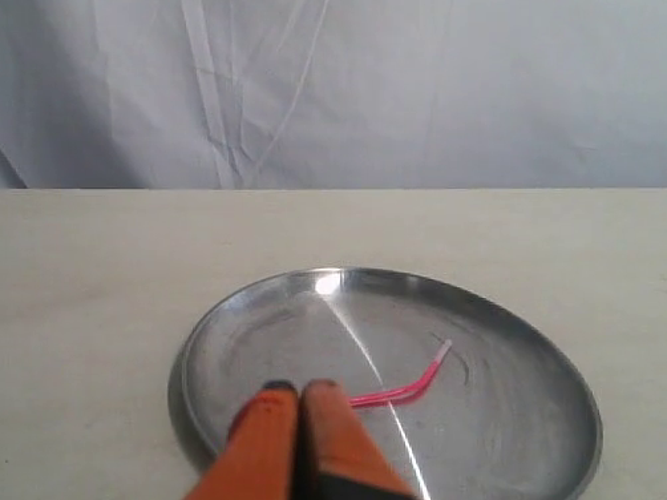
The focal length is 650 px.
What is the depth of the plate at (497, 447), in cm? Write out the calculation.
True span: about 26.0 cm
Opposite edges: (197, 324), (597, 461)
Span in pixels = sqrt((597 - 197)^2 + (461 - 324)^2) = 423 px
Depth = focal length * true span / span in pixels = 650 * 26.0 / 423 = 40.0 cm
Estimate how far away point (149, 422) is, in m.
0.388
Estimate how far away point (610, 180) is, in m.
0.920
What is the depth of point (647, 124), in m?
0.883
